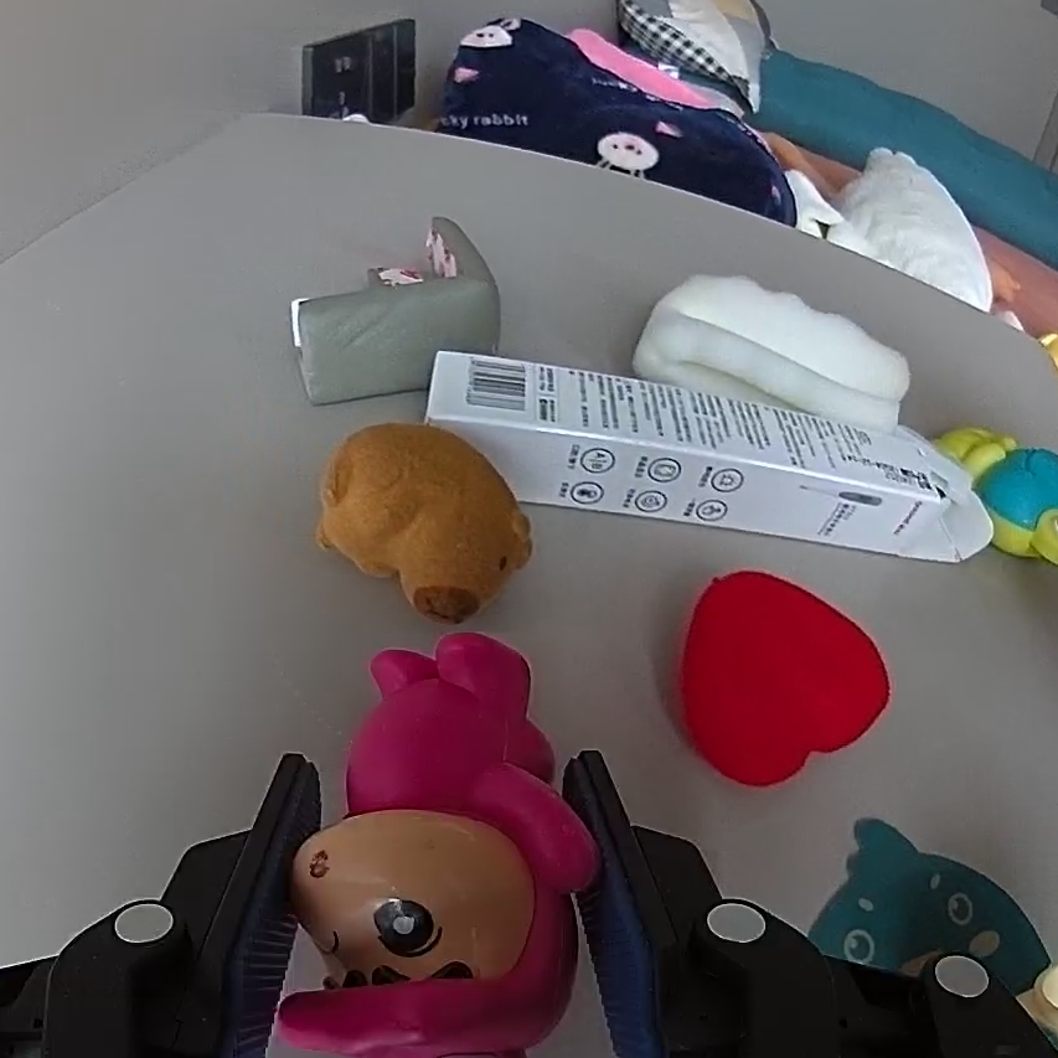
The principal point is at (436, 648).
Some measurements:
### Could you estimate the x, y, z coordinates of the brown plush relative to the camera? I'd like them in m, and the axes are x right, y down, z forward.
(-0.004, -0.019, 0.153)

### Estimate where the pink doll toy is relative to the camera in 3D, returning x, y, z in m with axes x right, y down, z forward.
(0.000, 0.032, 0.084)

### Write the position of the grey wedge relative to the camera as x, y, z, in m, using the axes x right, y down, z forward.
(-0.012, -0.072, 0.196)

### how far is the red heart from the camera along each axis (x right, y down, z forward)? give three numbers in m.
(0.067, 0.015, 0.139)

